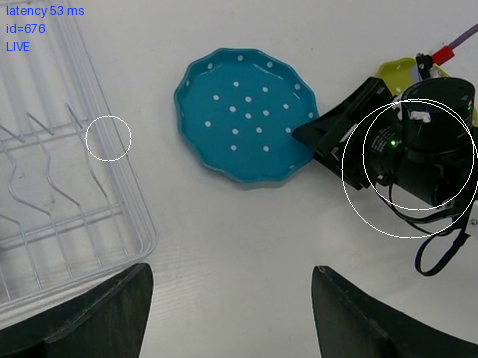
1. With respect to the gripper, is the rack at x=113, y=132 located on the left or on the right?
left
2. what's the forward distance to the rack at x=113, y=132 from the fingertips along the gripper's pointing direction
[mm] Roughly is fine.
It's 307 millimeters.
